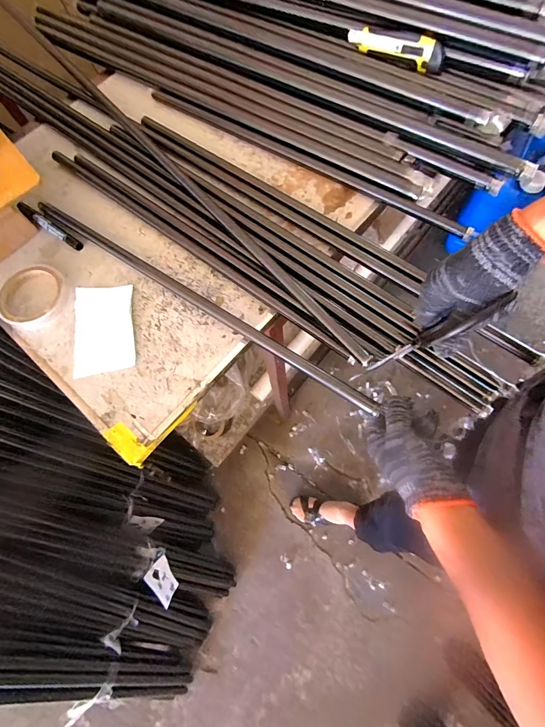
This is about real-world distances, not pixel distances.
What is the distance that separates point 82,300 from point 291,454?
2.927 feet

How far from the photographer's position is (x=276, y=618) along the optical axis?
3.373ft

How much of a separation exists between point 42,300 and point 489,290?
21.49 inches

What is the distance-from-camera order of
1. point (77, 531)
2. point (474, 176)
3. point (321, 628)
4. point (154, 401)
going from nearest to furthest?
1. point (154, 401)
2. point (474, 176)
3. point (77, 531)
4. point (321, 628)

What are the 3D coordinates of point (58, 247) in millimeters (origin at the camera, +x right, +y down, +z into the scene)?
(-322, -174, 509)

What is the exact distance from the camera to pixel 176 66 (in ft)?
2.004

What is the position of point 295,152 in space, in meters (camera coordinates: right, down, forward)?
(0.037, -0.339, 0.542)

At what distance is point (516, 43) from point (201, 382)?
2.165 ft

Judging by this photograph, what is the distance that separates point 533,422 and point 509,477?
6.8 centimetres

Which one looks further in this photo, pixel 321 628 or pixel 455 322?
pixel 321 628

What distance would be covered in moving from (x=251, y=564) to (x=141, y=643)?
35.4 cm

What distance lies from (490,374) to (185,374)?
375mm

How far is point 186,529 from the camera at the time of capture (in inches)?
40.24

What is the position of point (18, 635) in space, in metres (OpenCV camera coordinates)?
(-0.423, 0.452, 0.561)

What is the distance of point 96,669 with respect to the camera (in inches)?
27.05

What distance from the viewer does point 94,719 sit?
956 millimetres

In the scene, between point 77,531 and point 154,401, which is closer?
point 154,401

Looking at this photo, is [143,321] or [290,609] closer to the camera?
[143,321]

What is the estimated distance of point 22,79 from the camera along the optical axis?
630 millimetres

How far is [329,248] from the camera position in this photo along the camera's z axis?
0.487 metres

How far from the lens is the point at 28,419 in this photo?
728mm

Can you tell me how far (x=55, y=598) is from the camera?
632 mm

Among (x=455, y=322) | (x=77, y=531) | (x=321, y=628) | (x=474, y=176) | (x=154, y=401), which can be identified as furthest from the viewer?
(x=321, y=628)
